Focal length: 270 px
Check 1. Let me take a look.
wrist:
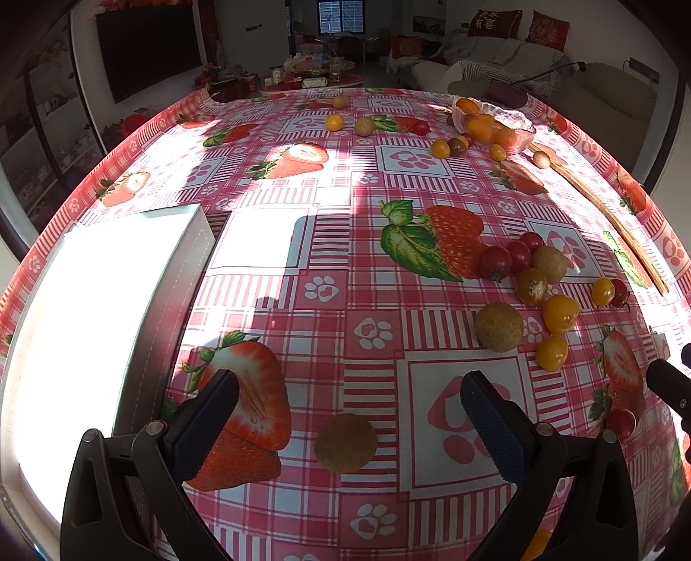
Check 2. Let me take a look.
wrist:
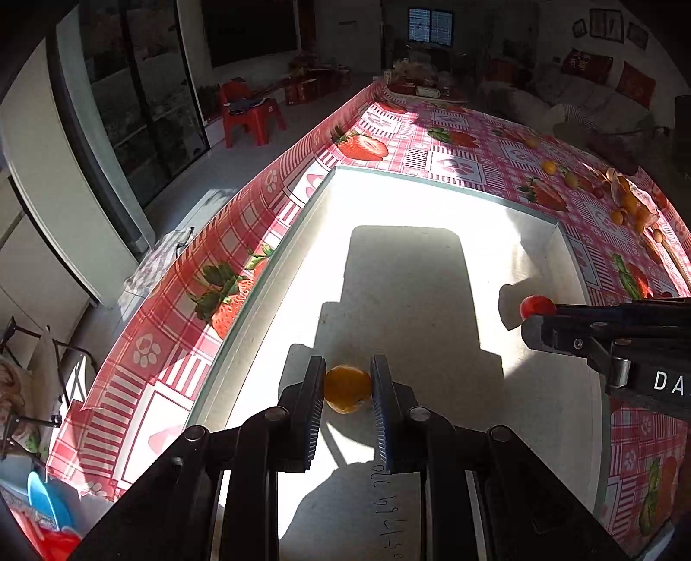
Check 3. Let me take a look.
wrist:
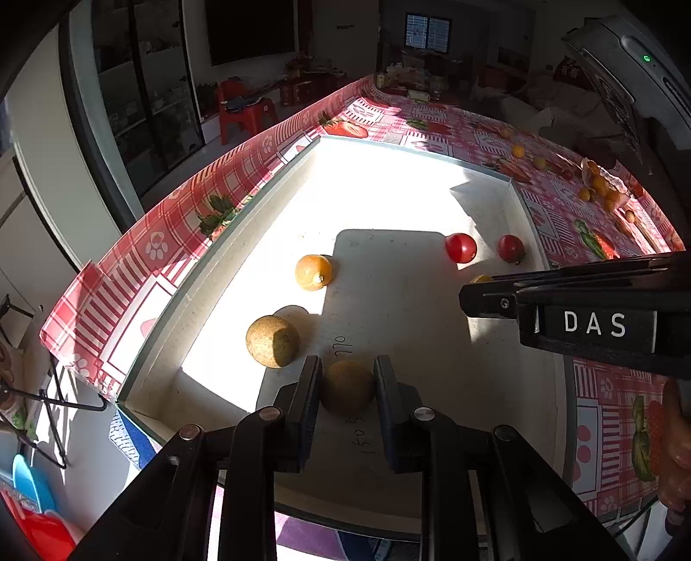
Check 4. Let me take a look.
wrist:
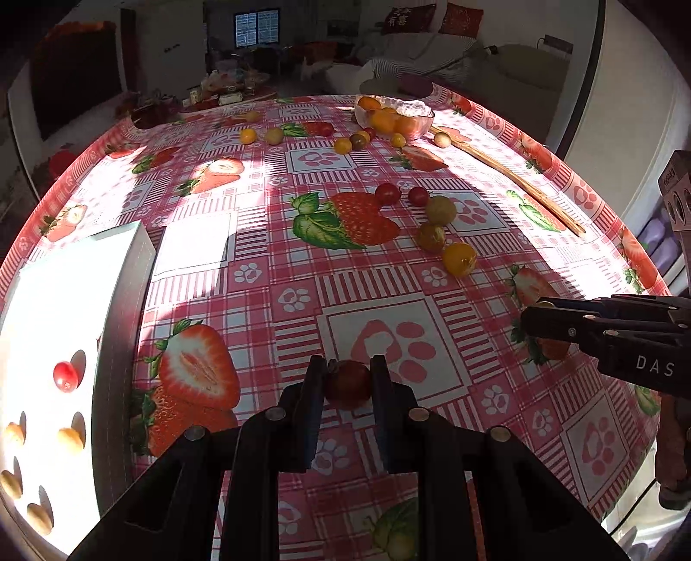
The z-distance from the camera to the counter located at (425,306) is 17 centimetres.
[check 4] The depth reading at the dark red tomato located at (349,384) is 11 centimetres.
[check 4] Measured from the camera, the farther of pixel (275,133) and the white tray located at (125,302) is pixel (275,133).
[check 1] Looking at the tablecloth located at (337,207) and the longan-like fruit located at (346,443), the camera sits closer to the longan-like fruit.
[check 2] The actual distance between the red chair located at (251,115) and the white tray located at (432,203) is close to 192 centimetres.
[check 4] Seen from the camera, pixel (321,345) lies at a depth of 14 centimetres.
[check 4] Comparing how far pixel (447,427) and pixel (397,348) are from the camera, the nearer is pixel (447,427).
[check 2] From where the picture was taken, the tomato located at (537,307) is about 12 centimetres away.
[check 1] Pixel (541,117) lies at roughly 37 centimetres from the camera.
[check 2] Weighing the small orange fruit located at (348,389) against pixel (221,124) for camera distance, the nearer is the small orange fruit located at (348,389).
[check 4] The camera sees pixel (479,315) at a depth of 16 centimetres.
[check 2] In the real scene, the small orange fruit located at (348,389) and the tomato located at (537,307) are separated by 11 centimetres, point to point.
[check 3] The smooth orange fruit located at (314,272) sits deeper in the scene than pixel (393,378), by 5 centimetres.
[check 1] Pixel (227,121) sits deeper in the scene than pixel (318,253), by 20 centimetres.
